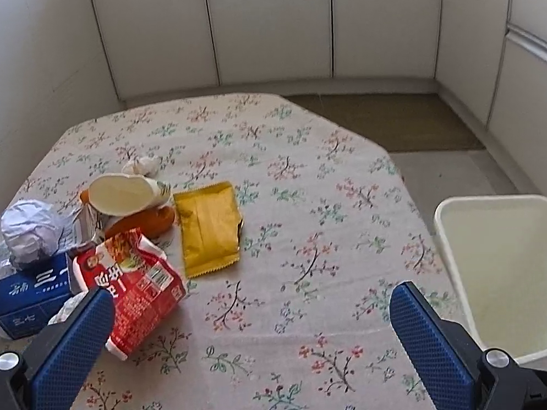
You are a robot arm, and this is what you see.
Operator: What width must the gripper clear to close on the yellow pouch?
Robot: Approx. 6.5 centimetres.
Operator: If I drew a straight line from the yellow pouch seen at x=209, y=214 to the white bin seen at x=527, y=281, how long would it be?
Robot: Approx. 48.8 centimetres.
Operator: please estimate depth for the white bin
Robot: Approx. 38.7 centimetres.
